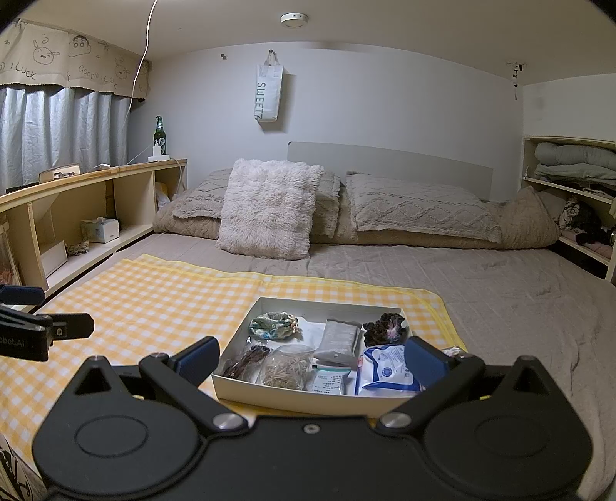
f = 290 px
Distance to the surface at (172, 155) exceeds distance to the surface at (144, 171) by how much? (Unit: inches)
14.4
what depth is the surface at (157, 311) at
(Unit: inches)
24.2
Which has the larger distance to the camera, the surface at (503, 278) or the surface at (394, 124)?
surface at (394, 124)
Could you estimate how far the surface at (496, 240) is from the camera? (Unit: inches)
43.3
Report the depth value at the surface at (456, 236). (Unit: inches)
43.8
